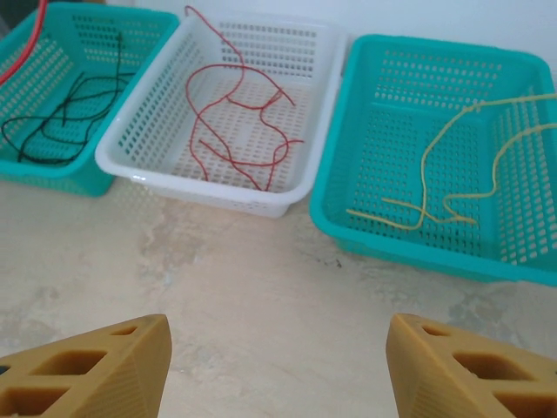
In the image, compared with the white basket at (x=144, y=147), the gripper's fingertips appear lower.
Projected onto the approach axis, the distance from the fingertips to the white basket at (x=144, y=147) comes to 0.388 m.
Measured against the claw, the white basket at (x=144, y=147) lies left.
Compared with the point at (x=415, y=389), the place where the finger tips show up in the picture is higher.
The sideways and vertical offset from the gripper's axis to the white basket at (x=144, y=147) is 0.188 m to the left and 0.067 m down.
